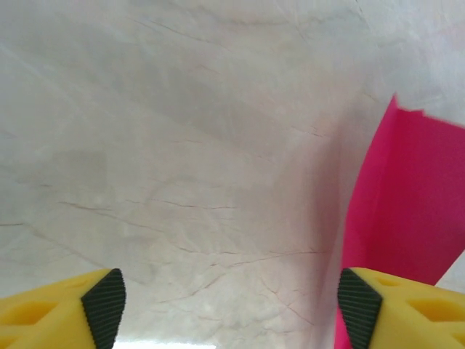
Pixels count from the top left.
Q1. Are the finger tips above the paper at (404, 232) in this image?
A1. no

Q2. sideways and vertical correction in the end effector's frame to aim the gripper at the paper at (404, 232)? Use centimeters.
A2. right 12.2 centimeters, down 5.0 centimeters

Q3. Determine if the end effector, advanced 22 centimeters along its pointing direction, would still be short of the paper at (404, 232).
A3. no

